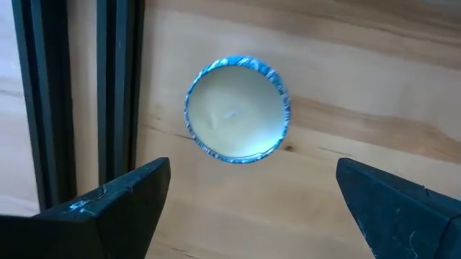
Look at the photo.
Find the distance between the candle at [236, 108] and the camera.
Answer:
13.1 centimetres.
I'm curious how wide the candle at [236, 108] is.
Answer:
6.0 centimetres.
